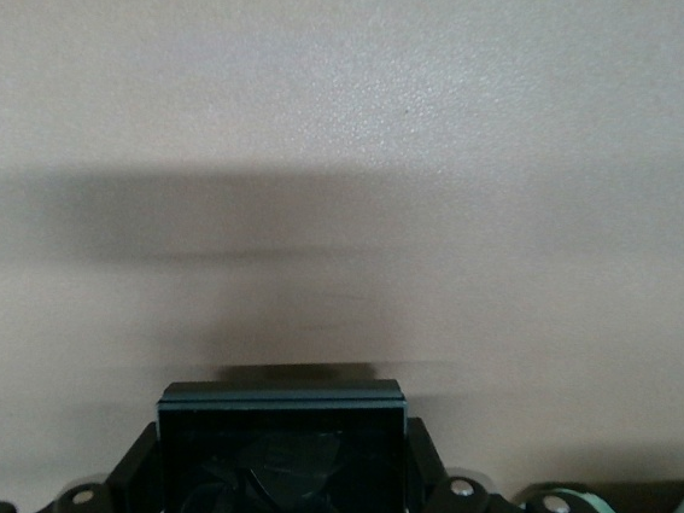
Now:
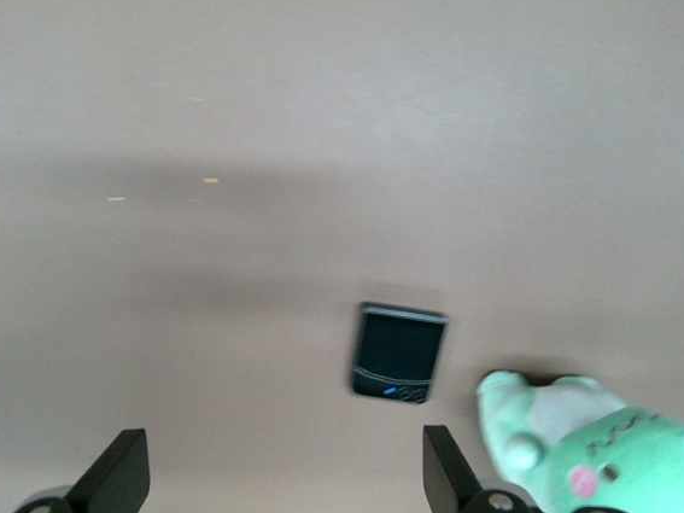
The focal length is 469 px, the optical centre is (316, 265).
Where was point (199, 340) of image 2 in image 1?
out of view
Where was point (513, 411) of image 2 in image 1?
out of view
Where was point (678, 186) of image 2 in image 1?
out of view
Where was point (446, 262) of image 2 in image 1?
[370, 239]
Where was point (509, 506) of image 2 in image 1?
on the gripper
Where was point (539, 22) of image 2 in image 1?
out of view
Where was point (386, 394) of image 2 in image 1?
out of view
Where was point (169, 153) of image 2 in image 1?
out of view
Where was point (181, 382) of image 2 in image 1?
out of view
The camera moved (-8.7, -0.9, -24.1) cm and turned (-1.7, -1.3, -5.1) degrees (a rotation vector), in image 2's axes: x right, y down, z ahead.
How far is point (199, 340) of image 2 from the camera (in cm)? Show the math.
Same point in image 1: out of view, so can't triangulate
Depth: about 41.2 cm
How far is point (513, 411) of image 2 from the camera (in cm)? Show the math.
Same point in image 1: out of view, so can't triangulate
Depth: about 36.1 cm
